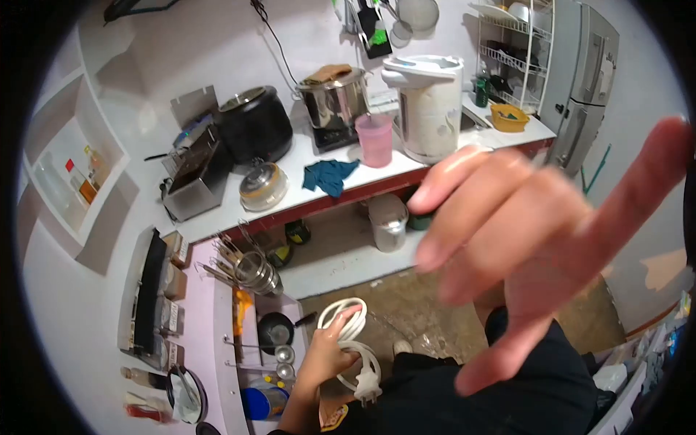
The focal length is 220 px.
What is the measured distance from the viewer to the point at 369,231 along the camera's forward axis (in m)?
1.50

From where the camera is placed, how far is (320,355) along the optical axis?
292 millimetres

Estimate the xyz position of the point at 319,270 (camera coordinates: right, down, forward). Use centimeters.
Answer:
(-19.8, 36.6, 152.4)

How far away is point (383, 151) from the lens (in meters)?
0.69

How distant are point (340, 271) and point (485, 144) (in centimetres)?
115.4

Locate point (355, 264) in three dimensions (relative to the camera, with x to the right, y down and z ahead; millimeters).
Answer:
(49, 317, 1489)

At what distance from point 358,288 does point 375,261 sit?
210mm

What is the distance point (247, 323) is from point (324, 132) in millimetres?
980

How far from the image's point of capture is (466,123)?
35.30 inches

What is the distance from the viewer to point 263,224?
829mm

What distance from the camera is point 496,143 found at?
2.469ft

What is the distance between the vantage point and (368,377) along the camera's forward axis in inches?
7.56

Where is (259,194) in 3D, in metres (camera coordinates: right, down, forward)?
(-0.314, -0.079, 0.748)

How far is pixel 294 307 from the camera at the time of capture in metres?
1.33

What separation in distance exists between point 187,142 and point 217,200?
30.3 centimetres

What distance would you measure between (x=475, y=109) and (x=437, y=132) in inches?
22.75

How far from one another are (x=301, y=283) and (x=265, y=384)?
743mm

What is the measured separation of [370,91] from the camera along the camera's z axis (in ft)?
3.79
